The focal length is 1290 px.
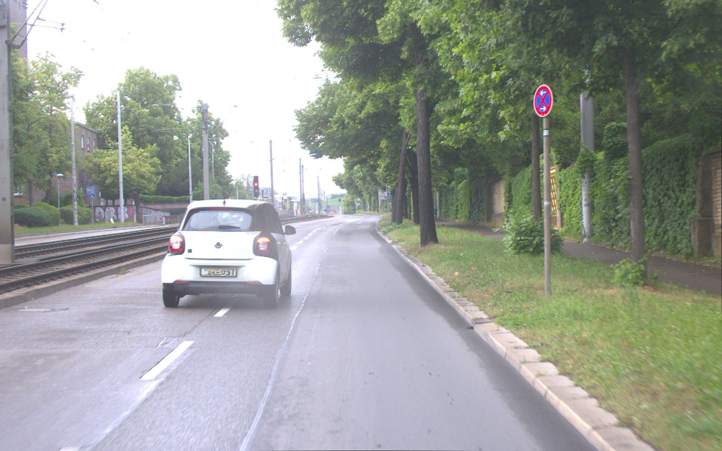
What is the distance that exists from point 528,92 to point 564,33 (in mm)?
7691

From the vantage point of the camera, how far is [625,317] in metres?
13.9

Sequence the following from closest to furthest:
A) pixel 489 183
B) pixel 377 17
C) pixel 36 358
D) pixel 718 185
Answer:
pixel 36 358, pixel 718 185, pixel 377 17, pixel 489 183

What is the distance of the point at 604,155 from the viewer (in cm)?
3722

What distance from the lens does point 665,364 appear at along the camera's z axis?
982cm

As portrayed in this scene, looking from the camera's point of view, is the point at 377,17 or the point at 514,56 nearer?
the point at 514,56

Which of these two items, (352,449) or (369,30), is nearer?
(352,449)

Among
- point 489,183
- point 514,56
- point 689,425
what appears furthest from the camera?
point 489,183

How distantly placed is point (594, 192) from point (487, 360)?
2754 centimetres

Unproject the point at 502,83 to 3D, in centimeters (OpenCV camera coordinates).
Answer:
(274, -260, 2460)

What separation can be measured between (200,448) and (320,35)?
28.6 m

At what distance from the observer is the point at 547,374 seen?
10.7m

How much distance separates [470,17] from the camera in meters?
21.5

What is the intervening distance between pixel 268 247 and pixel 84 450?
371 inches

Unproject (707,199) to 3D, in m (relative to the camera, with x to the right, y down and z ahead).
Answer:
(7.25, -0.45, 26.77)

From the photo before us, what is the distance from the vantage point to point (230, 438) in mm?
8488

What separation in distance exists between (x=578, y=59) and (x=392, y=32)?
540 inches

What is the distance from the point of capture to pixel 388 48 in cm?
3536

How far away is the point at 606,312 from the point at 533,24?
485 cm

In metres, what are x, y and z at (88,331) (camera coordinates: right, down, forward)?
(-3.23, 1.31, 15.41)

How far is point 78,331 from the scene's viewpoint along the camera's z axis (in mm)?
15146

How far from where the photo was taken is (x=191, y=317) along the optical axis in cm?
1700

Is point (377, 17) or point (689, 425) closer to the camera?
point (689, 425)
